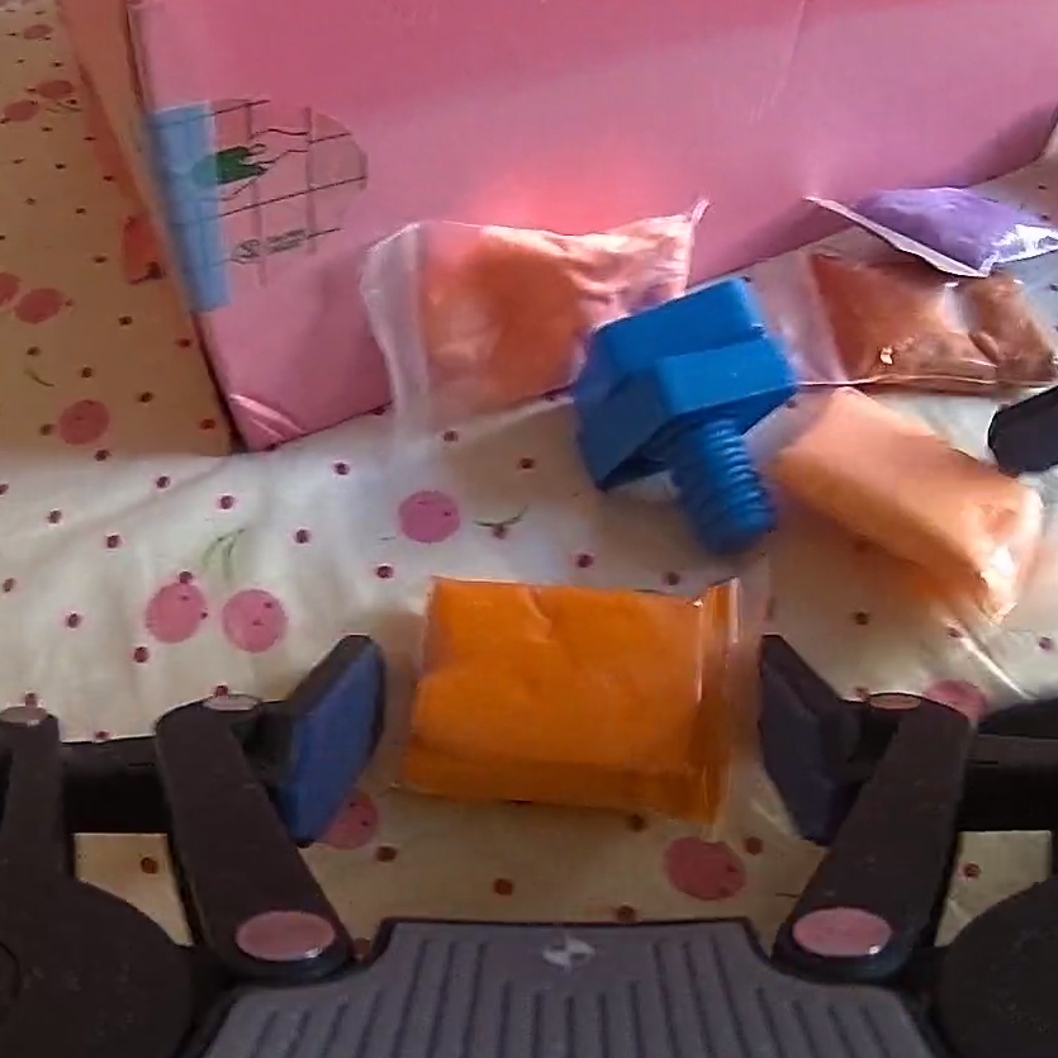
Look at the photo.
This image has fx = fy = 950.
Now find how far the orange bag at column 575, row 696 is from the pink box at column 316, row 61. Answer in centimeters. About 10.6 cm.
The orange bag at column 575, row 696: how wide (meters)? About 0.049 m.
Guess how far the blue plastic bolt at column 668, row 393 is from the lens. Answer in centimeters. About 17.3 cm.
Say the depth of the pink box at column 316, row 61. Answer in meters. About 0.135 m.
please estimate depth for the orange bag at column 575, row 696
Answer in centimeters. About 14.2 cm.
